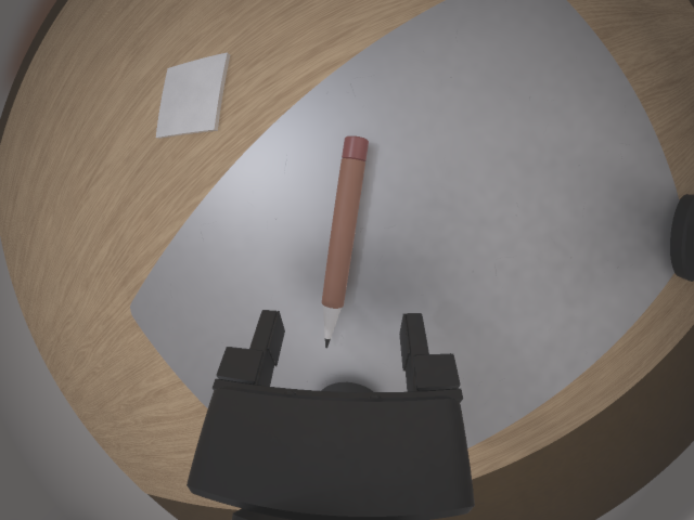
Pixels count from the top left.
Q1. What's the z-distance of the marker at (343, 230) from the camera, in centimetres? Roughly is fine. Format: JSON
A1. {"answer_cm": 17}

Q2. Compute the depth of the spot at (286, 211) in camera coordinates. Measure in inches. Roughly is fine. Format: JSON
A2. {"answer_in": 7}

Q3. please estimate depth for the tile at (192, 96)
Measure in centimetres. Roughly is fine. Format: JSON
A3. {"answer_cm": 17}

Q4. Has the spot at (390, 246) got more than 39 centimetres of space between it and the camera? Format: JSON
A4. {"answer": false}

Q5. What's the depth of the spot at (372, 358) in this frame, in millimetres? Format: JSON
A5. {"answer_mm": 203}

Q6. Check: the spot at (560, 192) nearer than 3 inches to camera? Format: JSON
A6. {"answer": false}

